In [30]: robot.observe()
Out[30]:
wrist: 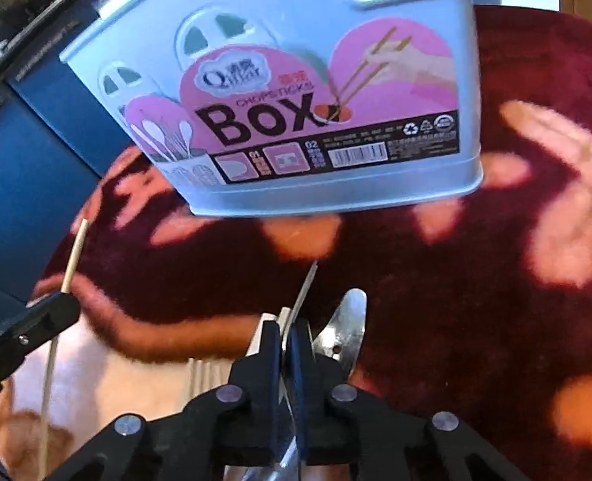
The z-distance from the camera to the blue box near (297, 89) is 11.8 centimetres.
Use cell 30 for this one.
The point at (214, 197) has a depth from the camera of 19.5 centimetres.
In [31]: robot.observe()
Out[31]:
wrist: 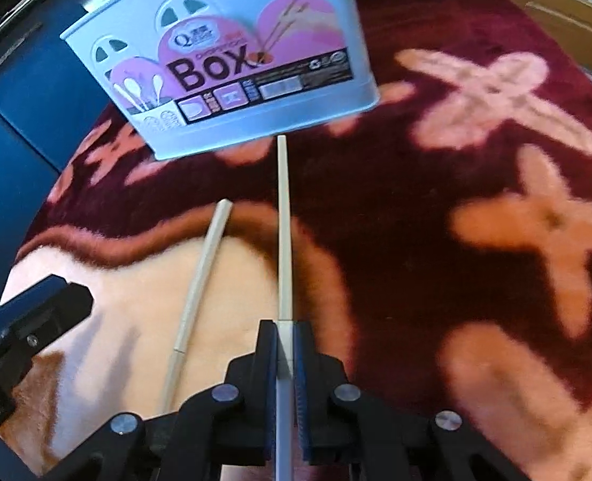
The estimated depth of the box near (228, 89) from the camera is 19.8 centimetres.
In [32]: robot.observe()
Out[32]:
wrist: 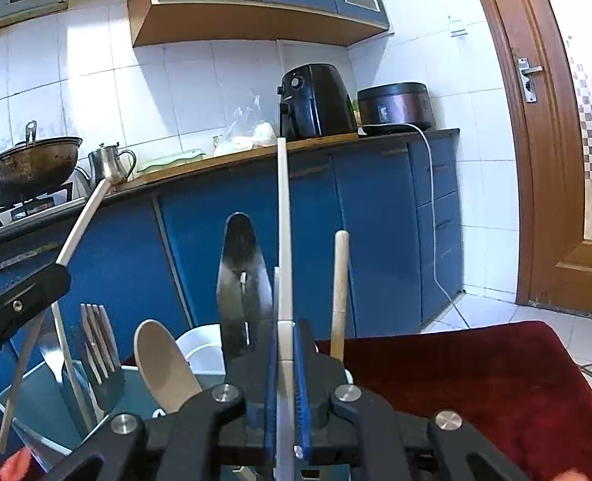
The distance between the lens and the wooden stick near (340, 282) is 12.2 centimetres.
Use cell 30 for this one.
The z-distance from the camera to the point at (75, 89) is 44.9 centimetres.
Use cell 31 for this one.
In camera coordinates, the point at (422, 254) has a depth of 14.3 centimetres.
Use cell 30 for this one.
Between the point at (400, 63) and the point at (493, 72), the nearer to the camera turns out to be the point at (400, 63).
